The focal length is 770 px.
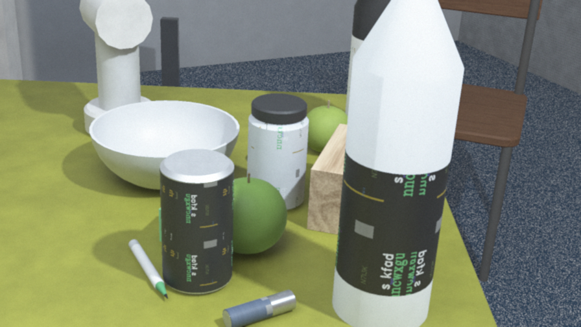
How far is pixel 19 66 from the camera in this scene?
2728 mm

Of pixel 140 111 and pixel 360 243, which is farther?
pixel 140 111

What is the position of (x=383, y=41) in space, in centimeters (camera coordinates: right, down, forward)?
(7.1, -9.3, 58.1)

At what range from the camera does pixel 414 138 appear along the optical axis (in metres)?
0.590

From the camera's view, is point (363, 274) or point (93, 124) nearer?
point (363, 274)

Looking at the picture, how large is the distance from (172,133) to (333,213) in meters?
0.276

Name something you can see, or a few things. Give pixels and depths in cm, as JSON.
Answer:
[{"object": "pen", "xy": [148, 266], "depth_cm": 73.0}, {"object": "can", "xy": [196, 220], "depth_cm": 67.1}, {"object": "bowl", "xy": [159, 136], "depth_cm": 97.9}, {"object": "battery", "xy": [259, 309], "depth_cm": 66.8}]

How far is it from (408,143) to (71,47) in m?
2.336

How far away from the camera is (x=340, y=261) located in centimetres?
67.0

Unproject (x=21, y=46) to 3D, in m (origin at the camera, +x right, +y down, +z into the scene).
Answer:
(-0.956, -0.415, 2.721)

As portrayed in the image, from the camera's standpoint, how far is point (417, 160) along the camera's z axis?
1.965ft

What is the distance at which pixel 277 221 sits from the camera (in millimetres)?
750

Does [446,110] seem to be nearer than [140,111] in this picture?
Yes

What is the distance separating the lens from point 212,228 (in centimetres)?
67.9

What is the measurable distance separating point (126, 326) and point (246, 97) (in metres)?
0.588

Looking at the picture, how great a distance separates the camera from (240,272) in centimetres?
74.6

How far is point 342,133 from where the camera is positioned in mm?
888

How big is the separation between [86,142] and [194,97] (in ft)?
0.731
